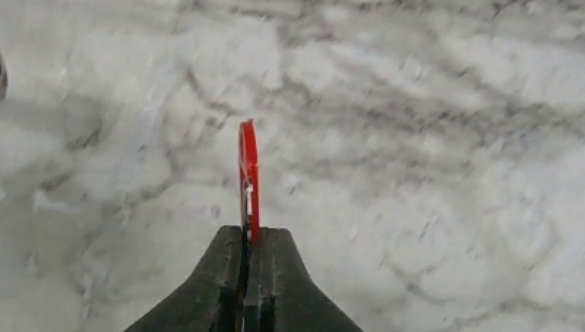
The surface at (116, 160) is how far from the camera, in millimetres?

255 mm or so.

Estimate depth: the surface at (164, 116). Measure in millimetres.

Its depth is about 257 mm.

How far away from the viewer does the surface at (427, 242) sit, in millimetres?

254 mm or so.

